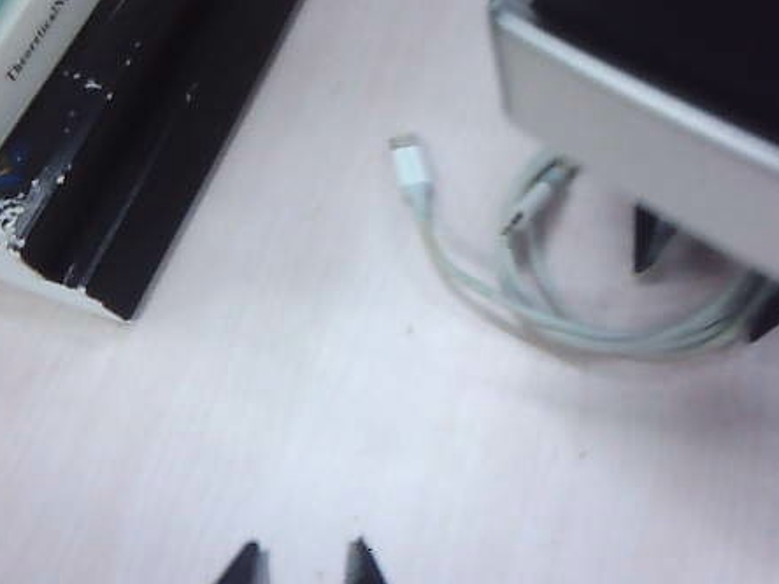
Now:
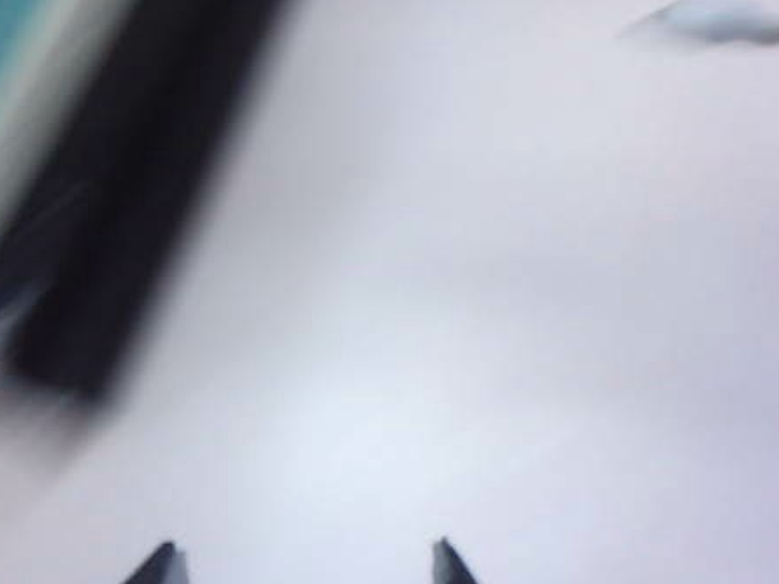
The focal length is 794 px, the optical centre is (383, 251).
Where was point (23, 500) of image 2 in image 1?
[40, 377]
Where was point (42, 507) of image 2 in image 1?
[59, 386]
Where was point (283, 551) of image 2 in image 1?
[301, 460]
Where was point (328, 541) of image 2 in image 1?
[349, 456]
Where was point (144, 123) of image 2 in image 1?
[200, 1]
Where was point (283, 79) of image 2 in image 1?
out of view
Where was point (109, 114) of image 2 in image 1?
out of view
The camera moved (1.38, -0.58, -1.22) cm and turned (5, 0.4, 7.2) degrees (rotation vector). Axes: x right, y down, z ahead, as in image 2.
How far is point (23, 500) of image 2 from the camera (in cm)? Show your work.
Same point in image 1: (40, 377)
Lens distortion: small
Corrected for the turn = (40, 377) rotated by (-5, -0.4, -7.2) degrees = (50, 493)
Disparity in x = 50 − 23 = 27 px
Pixels from centre = 50 − 383 = -333 px
Depth = (focal length × move right − pixels from centre × move ahead) / disparity = (794 × 1.38 − (-333) × (-1.22)) / 27 = (1095.72 − 406.26) / 27 = 689.46 / 27 = 25.5 cm
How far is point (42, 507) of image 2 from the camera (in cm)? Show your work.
Same point in image 1: (59, 386)
Lens distortion: small
Corrected for the turn = (59, 386) rotated by (-5, -0.4, -7.2) degrees = (70, 500)
Disparity in x = 70 − 42 = 28 px
Pixels from centre = 70 − 383 = -313 px
Depth = (focal length × move right − pixels from centre × move ahead) / disparity = (794 × 1.38 − (-313) × (-1.22)) / 28 = (1095.72 − 381.86) / 28 = 713.86 / 28 = 25.5 cm
